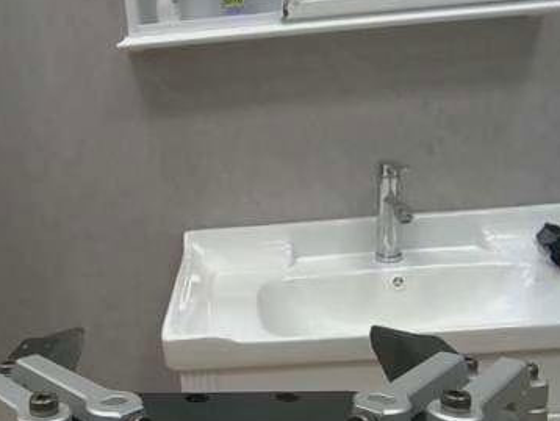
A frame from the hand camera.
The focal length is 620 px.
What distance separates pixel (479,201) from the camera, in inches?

36.7in or so.

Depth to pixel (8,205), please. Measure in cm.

86.6cm.

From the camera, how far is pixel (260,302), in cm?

I'd say 75.2cm.

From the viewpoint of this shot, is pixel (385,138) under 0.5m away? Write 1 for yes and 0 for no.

0

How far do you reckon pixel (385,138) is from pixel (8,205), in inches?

About 22.0in apart.

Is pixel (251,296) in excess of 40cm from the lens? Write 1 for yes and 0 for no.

1

